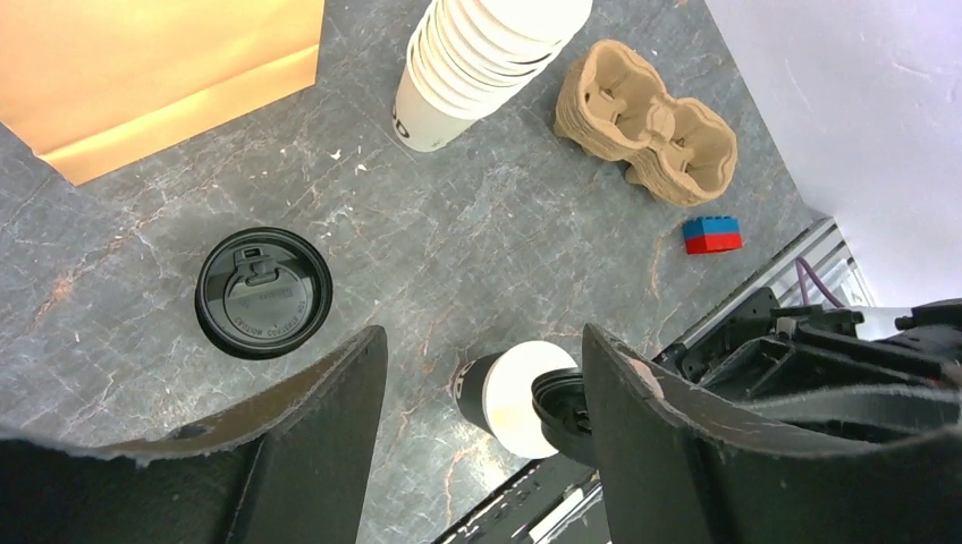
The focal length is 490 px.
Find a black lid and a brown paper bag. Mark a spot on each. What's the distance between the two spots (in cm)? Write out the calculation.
Black lid: pixel (266, 286), depth ~ 36.2 cm
Brown paper bag: pixel (128, 73), depth ~ 29.4 cm
Gap across the image ~ 14.1 cm
Depth gap = 36.2 - 29.4 = 6.8 cm
Distance = sqrt(gap across the image**2 + depth gap**2) = sqrt(14.1**2 + 6.8**2) = 15.7 cm
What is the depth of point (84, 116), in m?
0.30
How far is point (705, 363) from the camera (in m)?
0.59
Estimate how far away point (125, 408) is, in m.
0.36
